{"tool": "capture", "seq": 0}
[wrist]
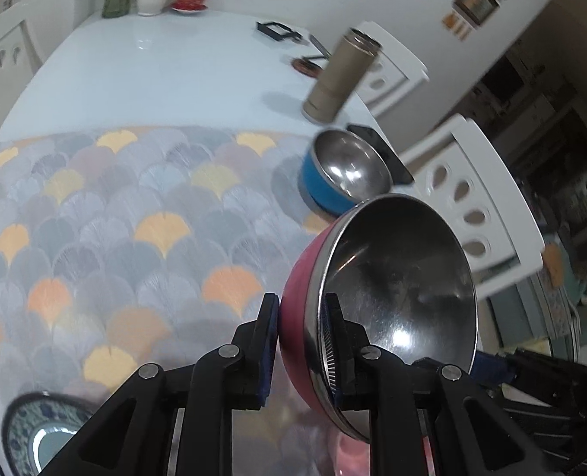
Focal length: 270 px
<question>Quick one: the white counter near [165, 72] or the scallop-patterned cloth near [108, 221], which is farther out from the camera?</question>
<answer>The white counter.</answer>
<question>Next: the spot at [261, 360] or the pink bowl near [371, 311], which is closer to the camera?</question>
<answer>The spot at [261, 360].</answer>
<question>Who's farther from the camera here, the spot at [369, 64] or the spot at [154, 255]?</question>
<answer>The spot at [369, 64].</answer>
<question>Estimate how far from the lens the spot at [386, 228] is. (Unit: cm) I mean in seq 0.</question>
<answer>About 14.3 cm.</answer>
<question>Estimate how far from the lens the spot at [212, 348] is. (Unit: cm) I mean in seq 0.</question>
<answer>About 21.6 cm.</answer>
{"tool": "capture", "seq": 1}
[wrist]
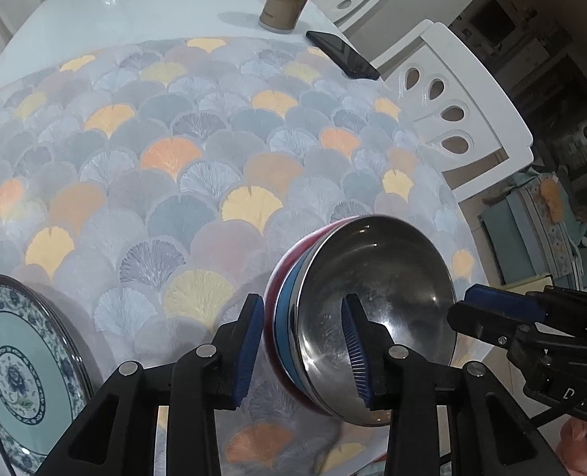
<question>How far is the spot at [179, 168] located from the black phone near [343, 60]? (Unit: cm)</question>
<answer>About 32.9 cm.</answer>
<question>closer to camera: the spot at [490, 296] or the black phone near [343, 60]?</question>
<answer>The spot at [490, 296].</answer>
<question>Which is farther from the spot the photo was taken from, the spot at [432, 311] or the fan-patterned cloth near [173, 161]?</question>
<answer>The fan-patterned cloth near [173, 161].</answer>
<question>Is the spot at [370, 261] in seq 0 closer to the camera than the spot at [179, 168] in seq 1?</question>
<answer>Yes.</answer>
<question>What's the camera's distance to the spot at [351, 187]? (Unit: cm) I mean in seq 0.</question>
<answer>About 35.0 cm.</answer>
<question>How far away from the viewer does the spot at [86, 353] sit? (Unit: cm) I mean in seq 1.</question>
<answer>About 14.3 cm.</answer>
